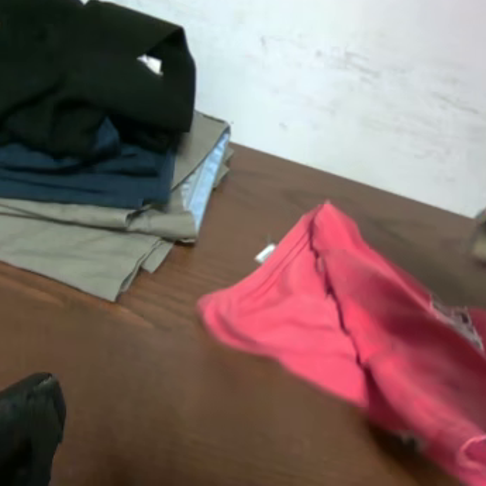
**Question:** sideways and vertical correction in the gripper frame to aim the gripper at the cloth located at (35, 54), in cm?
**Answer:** left 19.8 and up 4.1

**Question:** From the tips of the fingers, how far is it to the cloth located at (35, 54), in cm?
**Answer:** 37.6

